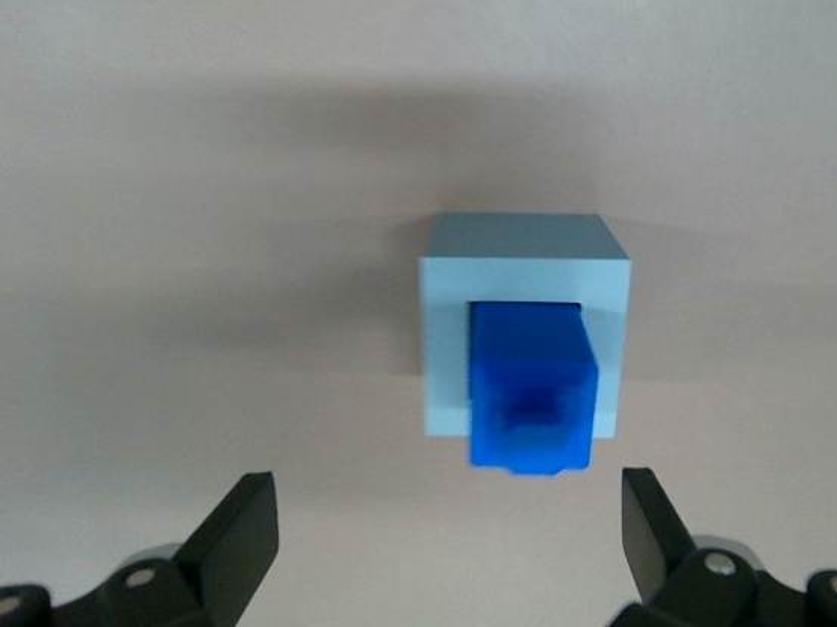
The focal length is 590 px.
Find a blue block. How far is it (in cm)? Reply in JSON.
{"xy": [533, 362], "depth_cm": 20.9}
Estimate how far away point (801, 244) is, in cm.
33.1
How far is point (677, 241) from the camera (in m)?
0.331
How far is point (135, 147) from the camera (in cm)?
31.4
